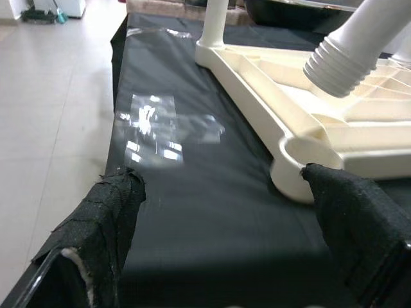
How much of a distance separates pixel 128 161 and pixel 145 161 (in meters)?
0.014

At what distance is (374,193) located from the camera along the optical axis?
0.241 feet

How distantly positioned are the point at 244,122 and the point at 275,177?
0.108 metres

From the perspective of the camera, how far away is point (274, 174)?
239 mm

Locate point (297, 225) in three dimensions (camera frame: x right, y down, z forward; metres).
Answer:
(0.070, 0.055, 0.205)

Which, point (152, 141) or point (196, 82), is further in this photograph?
point (196, 82)

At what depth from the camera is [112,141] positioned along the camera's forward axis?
0.822 feet

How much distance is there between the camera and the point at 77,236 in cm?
6.0

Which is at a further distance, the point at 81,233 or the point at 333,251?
the point at 333,251

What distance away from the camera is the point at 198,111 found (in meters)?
0.327

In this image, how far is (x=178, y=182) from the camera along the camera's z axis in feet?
0.732

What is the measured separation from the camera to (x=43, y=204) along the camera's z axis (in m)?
0.918

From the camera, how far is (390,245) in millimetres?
61

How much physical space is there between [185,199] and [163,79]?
0.804ft

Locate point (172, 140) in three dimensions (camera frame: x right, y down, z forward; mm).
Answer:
(-36, -15, 271)

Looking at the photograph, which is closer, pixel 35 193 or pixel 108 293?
pixel 108 293

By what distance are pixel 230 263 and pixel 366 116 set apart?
30.0cm
